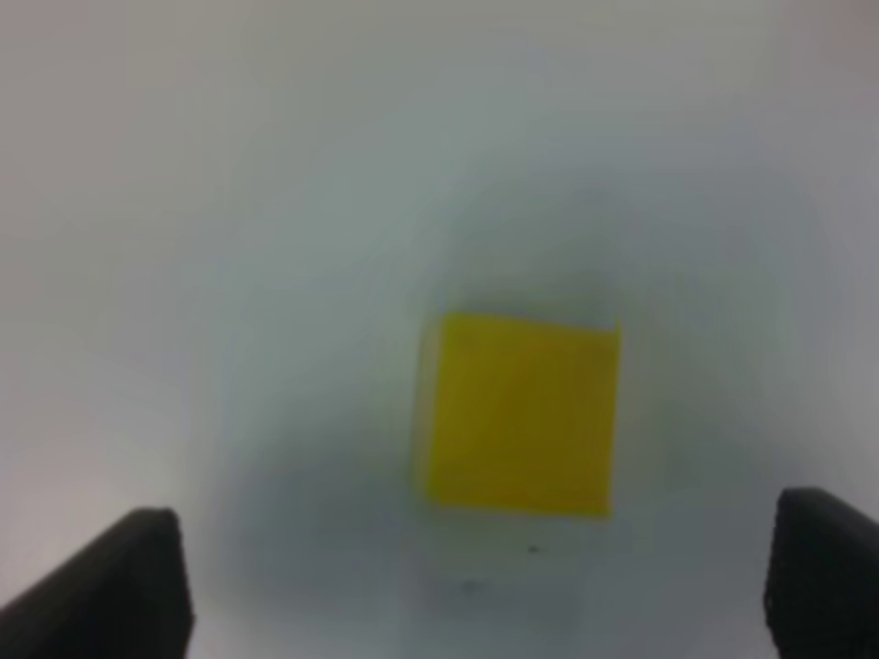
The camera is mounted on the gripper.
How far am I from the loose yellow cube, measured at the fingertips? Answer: 5.1 cm
